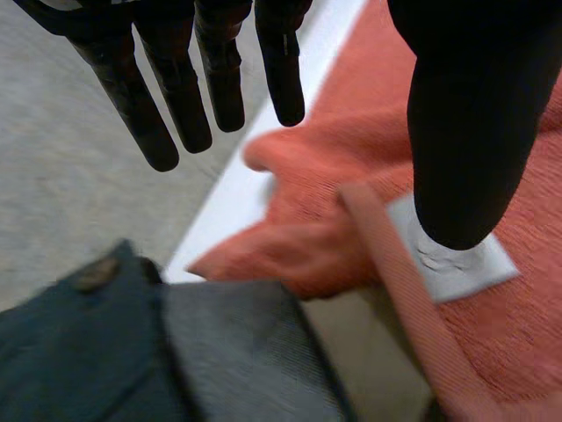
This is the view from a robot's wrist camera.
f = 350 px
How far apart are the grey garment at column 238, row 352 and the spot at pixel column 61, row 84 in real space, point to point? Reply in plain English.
Roughly 53.9 centimeters.
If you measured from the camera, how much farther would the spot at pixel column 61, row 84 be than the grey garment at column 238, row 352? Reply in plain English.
Close to 38.8 centimeters.
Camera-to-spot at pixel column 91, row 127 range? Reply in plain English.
Around 50.2 centimeters.
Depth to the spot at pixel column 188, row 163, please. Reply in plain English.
About 58.4 centimeters.
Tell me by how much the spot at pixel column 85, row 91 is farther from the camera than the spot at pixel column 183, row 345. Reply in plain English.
Looks like 40.1 centimeters.
